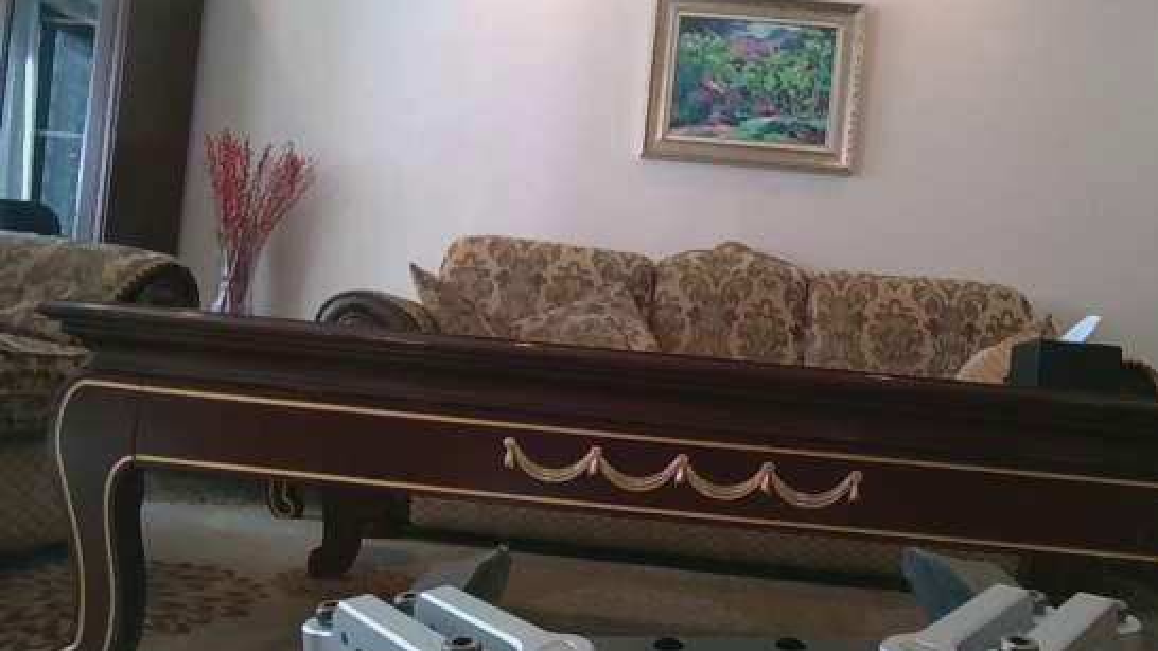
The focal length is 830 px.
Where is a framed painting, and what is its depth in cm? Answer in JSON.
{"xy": [756, 77], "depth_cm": 317.6}
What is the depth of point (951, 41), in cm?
314.9
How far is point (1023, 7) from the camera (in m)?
3.140
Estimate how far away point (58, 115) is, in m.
2.959
